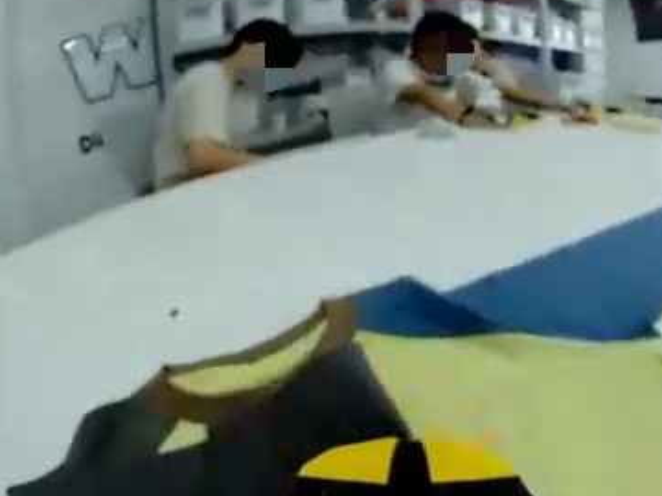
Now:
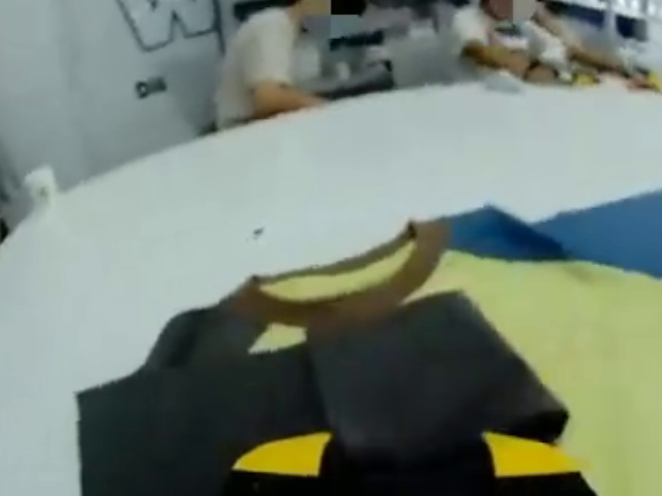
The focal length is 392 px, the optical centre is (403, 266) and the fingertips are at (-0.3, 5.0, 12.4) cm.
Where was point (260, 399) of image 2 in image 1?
out of view
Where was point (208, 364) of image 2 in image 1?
[121, 463]
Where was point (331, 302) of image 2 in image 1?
[238, 395]
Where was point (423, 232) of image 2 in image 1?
[335, 311]
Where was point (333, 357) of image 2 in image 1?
[236, 456]
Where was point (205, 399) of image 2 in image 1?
out of view
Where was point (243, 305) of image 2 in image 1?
[155, 399]
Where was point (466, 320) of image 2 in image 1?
[375, 408]
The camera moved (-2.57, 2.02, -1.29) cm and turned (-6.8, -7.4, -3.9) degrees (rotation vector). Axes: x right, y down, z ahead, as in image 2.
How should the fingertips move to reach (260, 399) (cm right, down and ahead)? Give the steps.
Match in image 1: out of view, so can't triangulate
Depth ≈ 15.9 cm
Right of the camera ≈ -6.4 cm
Down from the camera ≈ 5.9 cm
Offset = (right, down, depth) − fingertips = (-6.4, 5.9, 15.9) − (-0.3, 5.0, 12.4) = (-6.1, 0.9, 3.5) cm
If I closed now, would that point be between the fingertips? no
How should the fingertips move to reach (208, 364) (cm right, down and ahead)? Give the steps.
Match in image 1: (121, 463)
Lens distortion: too large to triangulate
Depth ≈ 17.7 cm
Right of the camera ≈ -9.9 cm
Down from the camera ≈ 5.0 cm
Offset = (right, down, depth) − fingertips = (-9.9, 5.0, 17.7) − (-0.3, 5.0, 12.4) = (-9.6, 0.0, 5.3) cm
If I closed now, would that point be between the fingertips? no
